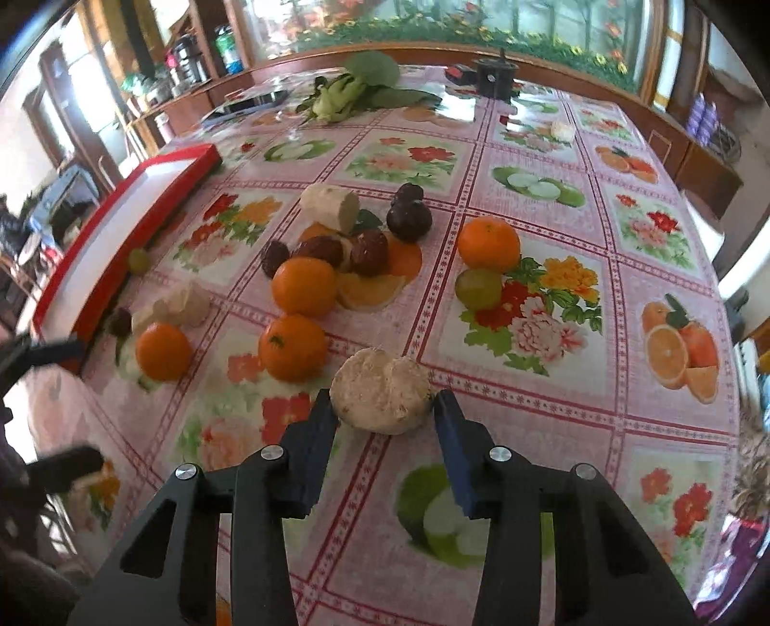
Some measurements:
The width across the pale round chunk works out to 3.9 cm.
